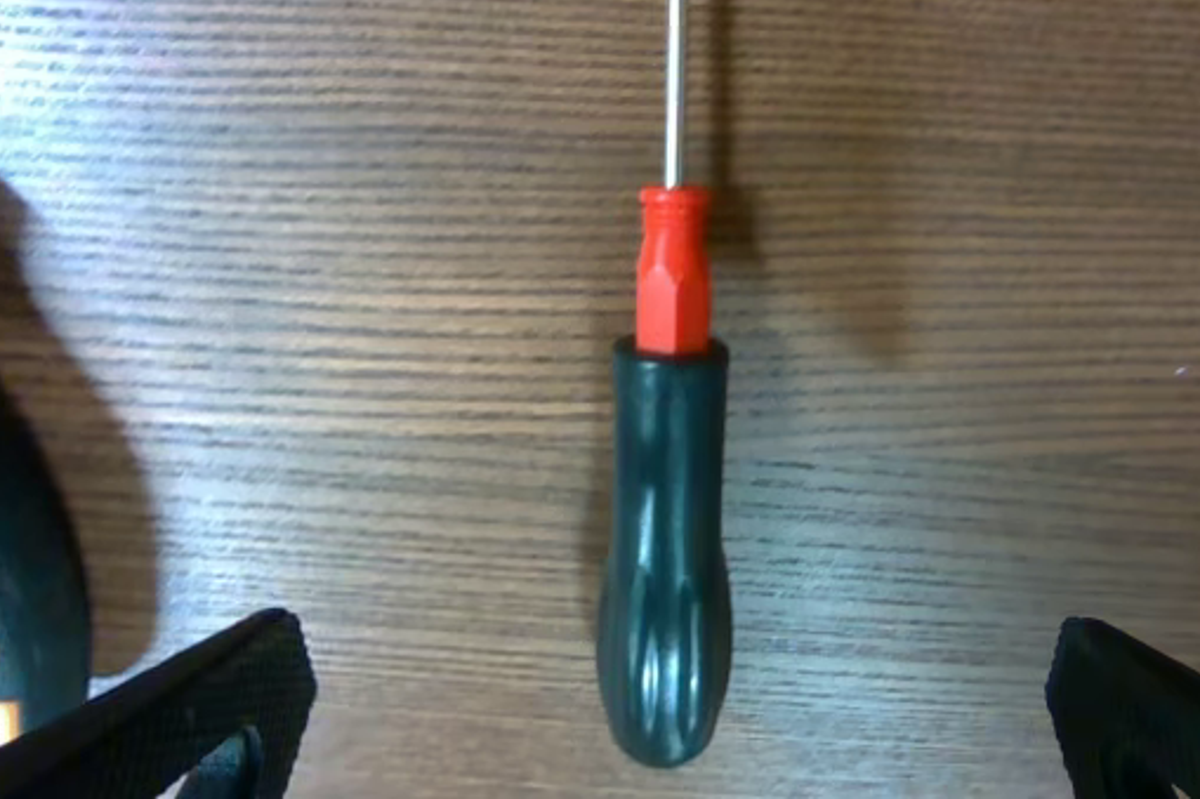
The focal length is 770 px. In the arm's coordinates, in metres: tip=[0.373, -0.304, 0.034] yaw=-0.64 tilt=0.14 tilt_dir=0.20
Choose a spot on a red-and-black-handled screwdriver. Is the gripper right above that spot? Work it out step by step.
Red-and-black-handled screwdriver: at (666, 602)
Where the gripper would land: (666, 548)
Error right in the image ≈ 0.001 m
Error up in the image ≈ -0.009 m
Image right, in the arm's axes = (cos(yaw), sin(yaw)) = (cos(-0.64), sin(-0.64)) = (0.802, -0.597)
Image up, in the arm's axes = (-sin(yaw), cos(yaw)) = (0.597, 0.802)
Move = error right * image right + error up * image up = 0.001 * (0.802, -0.597) + (-0.009) * (0.597, 0.802) = (-0.005, -0.008) m
Target = tip + move = (0.373, -0.304) + (-0.005, -0.008) = (0.368, -0.312) m
Length of the move = sqrt((-0.005)^2 + (-0.008)^2) = 0.009 m
Lined up (within 0.02 m)? 0.009 < 0.02, so yes
